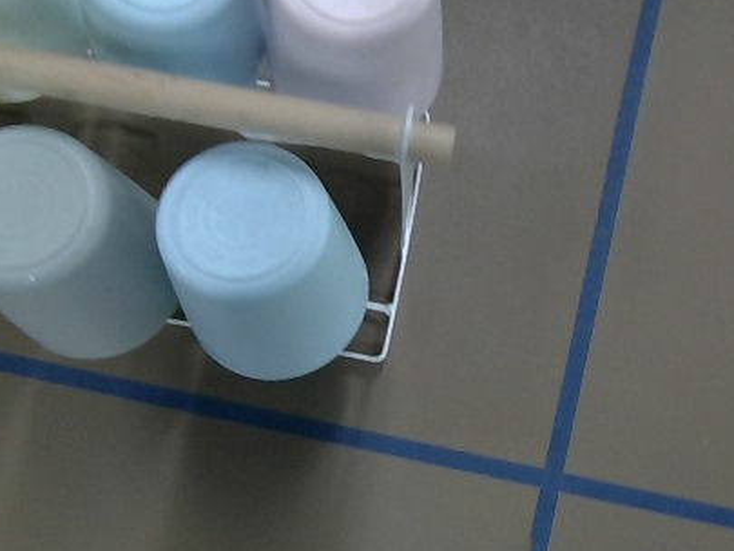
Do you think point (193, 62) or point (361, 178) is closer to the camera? point (193, 62)
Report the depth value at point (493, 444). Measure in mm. approximately 417 mm
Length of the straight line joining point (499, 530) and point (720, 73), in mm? approximately 265 mm
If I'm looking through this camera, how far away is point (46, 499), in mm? approximately 421 mm
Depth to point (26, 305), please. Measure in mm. approximately 284 mm
